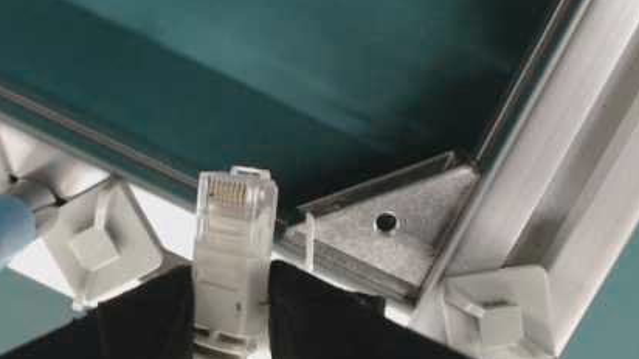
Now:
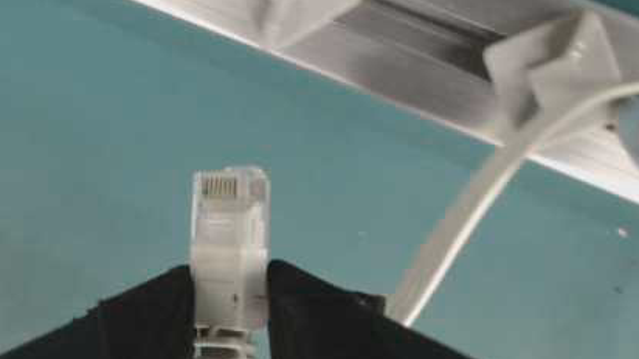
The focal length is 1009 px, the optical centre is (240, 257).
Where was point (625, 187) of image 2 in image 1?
[24, 267]
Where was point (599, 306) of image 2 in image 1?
out of view
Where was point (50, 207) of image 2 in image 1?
out of view
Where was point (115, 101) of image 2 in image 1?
out of view
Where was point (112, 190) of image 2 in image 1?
out of view
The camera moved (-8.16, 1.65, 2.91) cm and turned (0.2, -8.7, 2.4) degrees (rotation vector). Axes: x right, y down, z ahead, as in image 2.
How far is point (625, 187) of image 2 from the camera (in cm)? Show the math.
In image 1: (24, 267)
Lens distortion: small
Without the rotation = (24, 267) rotated by (-0.2, 8.7, -2.4) degrees = (181, 276)
Shift in x = 181 − 625 = -444 px
Pixels from centre = 181 − 240 = -59 px
Depth = (focal length × move right − pixels from centre × move ahead) ÷ shift = (1009 × (-8.16) − (-59) × 2.91) ÷ (-444) = (-8233.44 − (-171.69)) ÷ (-444) = -8061.75 ÷ (-444) = 18.2 cm
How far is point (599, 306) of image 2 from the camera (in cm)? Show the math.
In image 1: out of view, so can't triangulate
Estimated depth ≈ 21.9 cm
